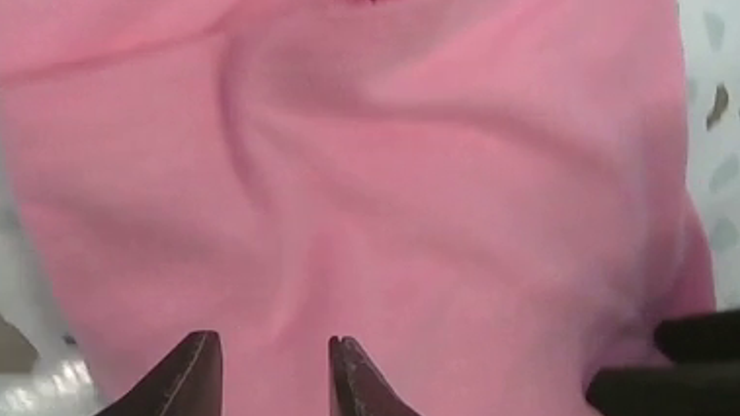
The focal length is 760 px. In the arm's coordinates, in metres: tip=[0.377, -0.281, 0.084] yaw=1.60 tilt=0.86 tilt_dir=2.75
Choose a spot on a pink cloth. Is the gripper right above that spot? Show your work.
Pink cloth: at (313, 22)
Going straight down, the gripper lands at: (180, 297)
Error right in the image ≈ 0.034 m
Error up in the image ≈ 0.074 m
Image right, in the arm's axes = (cos(yaw), sin(yaw)) = (cos(1.60), sin(1.60)) = (-0.029, 1.000)
Image up, in the arm's axes = (-sin(yaw), cos(yaw)) = (-1.000, -0.029)
Move = error right × image right + error up × image up = 0.034 × (-0.029, 1.000) + 0.074 × (-1.000, -0.029) = (-0.075, 0.032) m
New position = tip + move = (0.377, -0.281) + (-0.075, 0.032) = (0.302, -0.249) m
Distance to move = √((-0.075)² + 0.032²) = 0.082 m
Lined up (within 0.02 m)? 0.082 ≥ 0.02, so no
